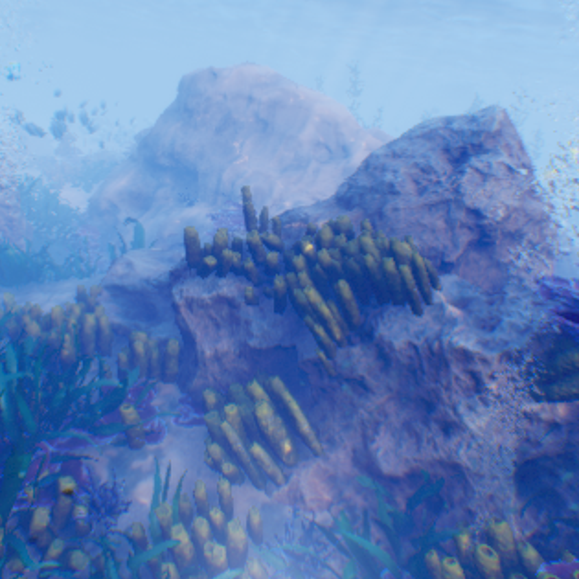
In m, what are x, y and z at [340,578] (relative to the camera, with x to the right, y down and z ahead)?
(0.36, 2.17, 5.15)

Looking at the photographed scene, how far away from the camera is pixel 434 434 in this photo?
5568 millimetres

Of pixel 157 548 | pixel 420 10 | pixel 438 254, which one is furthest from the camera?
pixel 420 10

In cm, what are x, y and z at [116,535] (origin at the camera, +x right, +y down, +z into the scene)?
(-157, 213, 561)

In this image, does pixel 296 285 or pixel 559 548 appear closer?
pixel 559 548

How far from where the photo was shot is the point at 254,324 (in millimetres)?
6807

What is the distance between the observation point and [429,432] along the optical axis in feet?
18.4

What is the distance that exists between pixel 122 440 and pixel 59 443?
2.08 feet

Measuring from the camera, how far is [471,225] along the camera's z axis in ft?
23.3

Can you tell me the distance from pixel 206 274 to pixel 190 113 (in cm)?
1046

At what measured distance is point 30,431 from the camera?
5.78 meters

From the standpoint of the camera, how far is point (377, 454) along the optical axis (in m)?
5.78

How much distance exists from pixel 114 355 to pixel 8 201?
7730 millimetres

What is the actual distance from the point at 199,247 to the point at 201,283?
445mm

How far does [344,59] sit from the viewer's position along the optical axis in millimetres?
63483

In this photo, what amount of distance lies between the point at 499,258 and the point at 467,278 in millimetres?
469

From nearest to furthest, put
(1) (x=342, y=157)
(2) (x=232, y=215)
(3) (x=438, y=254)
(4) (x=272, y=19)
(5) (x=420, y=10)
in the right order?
(3) (x=438, y=254) → (2) (x=232, y=215) → (1) (x=342, y=157) → (5) (x=420, y=10) → (4) (x=272, y=19)

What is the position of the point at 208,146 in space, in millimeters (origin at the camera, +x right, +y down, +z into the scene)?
(-2267, -4015, 15780)

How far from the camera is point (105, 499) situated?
575 cm

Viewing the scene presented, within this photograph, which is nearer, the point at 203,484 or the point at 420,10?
the point at 203,484

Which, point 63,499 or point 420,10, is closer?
point 63,499

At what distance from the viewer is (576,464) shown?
541 cm

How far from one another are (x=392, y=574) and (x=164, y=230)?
10.5m
